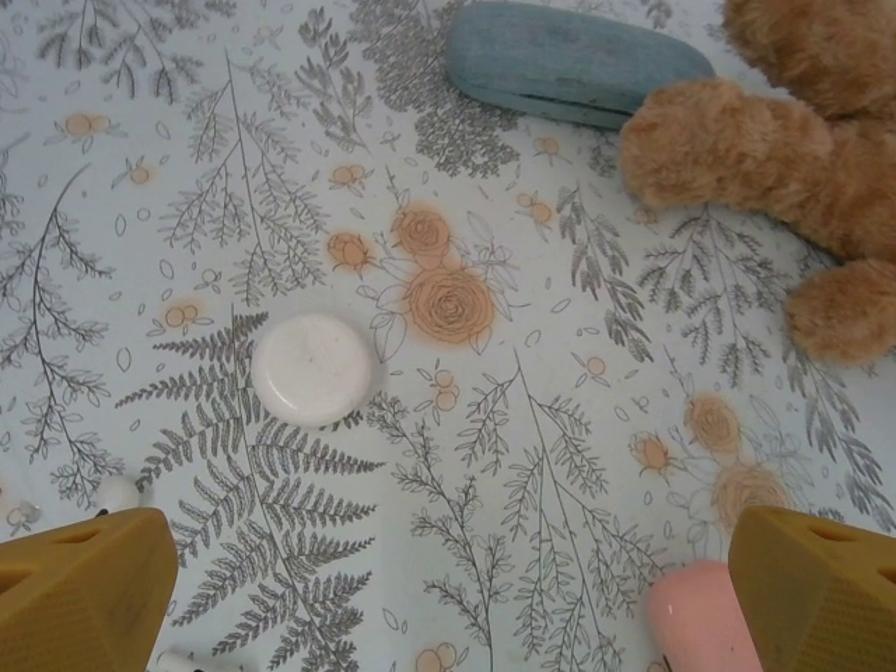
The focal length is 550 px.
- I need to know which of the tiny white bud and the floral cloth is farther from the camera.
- The floral cloth
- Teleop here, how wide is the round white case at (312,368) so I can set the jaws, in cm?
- 4.8 cm
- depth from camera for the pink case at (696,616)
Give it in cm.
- 21.5 cm
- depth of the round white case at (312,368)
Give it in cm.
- 23.1 cm
